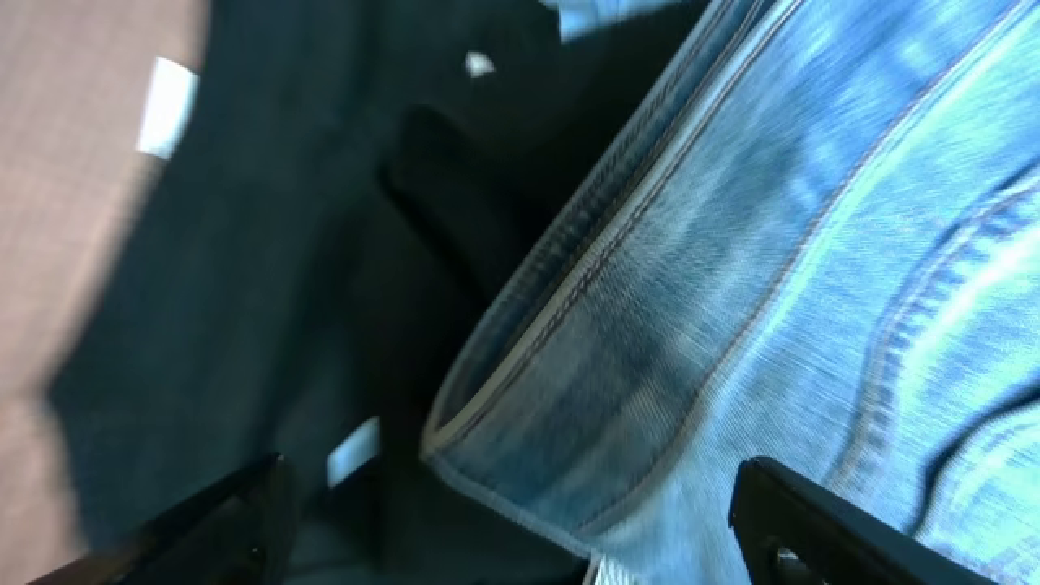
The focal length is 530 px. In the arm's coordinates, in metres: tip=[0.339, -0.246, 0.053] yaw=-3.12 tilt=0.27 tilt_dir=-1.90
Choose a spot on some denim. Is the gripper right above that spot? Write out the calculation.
Denim: pixel (767, 301)
Where the gripper would land: (501, 404)
Offset right in the image ≈ 0.065 m
Offset up in the image ≈ 0.027 m
Image right, in the arm's axes = (cos(yaw), sin(yaw)) = (cos(-3.12), sin(-3.12)) = (-1.000, -0.022)
Image up, in the arm's axes = (-sin(yaw), cos(yaw)) = (0.022, -1.000)
Move = offset right × image right + offset up × image up = 0.065 × (-1.000, -0.022) + 0.027 × (0.022, -1.000) = (-0.064, -0.028) m
Target = tip + move = (0.339, -0.246) + (-0.064, -0.028) = (0.275, -0.274) m
Length of the move = √((-0.064)² + (-0.028)²) = 0.070 m
Lined up (within 0.02 m)? 0.070 ≥ 0.02, so no
